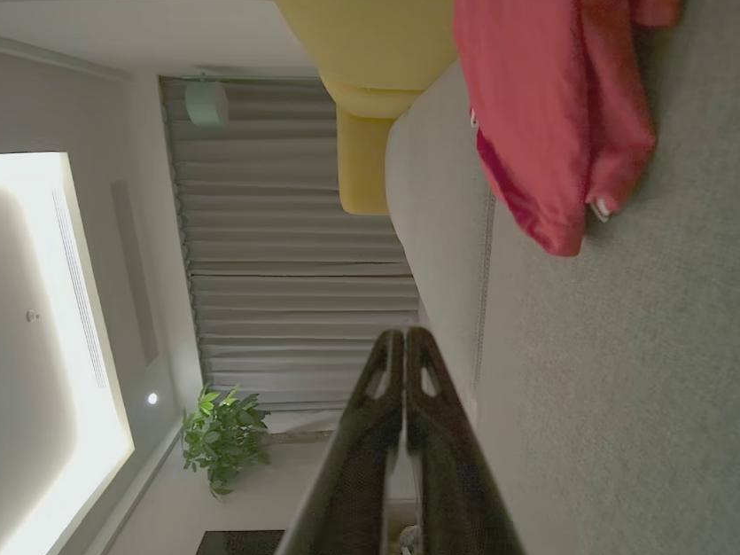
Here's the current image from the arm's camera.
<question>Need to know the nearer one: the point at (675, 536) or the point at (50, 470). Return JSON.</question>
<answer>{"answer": "point at (675, 536)"}</answer>
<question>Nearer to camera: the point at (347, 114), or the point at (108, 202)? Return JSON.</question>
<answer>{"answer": "point at (347, 114)"}</answer>
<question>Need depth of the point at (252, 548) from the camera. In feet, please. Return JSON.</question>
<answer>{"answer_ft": 8.7}</answer>
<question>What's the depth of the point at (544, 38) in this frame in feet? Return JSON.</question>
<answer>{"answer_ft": 0.6}</answer>
